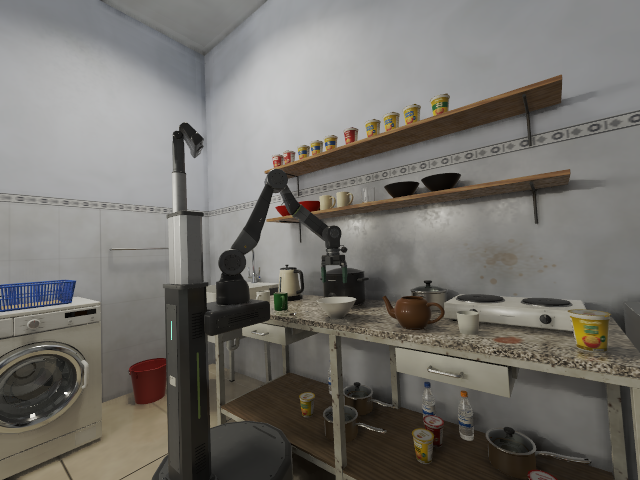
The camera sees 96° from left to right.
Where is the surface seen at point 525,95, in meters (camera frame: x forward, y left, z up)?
(1.172, -0.832, 0.585)

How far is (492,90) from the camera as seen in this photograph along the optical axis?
4.735ft

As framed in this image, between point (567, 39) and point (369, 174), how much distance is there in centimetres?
107.2

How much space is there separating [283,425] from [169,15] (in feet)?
11.221

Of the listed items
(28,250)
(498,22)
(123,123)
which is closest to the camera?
(498,22)

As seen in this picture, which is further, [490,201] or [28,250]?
[28,250]

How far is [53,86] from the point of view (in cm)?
216.9

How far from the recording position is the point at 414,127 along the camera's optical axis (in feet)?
4.774

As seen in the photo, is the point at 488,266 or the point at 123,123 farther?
the point at 123,123

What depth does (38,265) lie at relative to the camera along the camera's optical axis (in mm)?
2039

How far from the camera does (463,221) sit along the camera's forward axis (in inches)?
59.76

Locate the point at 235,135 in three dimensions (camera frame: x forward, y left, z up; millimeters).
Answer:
(2796, 816, 1009)

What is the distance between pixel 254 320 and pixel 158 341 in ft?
6.274

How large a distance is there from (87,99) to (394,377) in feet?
10.092

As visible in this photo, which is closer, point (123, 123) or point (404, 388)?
point (404, 388)

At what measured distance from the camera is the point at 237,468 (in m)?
1.155

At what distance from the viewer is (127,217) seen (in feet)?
8.158

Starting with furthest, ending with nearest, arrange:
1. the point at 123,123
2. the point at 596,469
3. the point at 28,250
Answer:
the point at 123,123
the point at 28,250
the point at 596,469

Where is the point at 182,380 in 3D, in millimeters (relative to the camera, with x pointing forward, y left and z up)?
(1044, 496, -507)

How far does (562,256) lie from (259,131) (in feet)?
7.571

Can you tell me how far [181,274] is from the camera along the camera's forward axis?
1.079 meters

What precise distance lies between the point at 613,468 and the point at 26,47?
407.7 cm

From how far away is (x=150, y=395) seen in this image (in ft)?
7.296
